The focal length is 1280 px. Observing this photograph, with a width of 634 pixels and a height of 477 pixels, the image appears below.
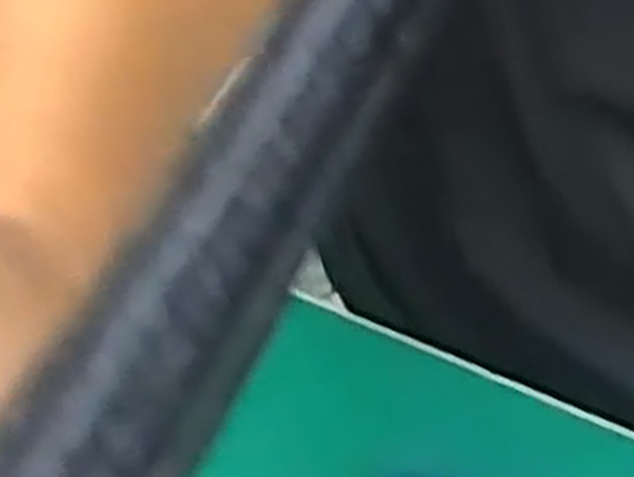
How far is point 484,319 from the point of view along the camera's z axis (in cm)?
37.0

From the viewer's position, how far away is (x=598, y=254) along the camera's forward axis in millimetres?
345

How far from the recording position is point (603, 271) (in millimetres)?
348

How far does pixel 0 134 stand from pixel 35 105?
10mm

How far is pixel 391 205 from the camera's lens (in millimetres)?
365

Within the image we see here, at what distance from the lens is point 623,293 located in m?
0.348

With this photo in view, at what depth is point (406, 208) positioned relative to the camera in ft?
1.190

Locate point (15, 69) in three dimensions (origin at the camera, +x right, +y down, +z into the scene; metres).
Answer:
(-0.061, -0.034, 0.261)

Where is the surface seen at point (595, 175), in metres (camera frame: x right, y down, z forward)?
(0.072, -0.016, 0.328)

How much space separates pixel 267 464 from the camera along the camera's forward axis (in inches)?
14.34

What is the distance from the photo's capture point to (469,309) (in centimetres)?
37.0

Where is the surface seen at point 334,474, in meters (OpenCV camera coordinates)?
(0.005, 0.068, 0.366)

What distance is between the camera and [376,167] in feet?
1.184

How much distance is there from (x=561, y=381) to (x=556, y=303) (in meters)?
0.025
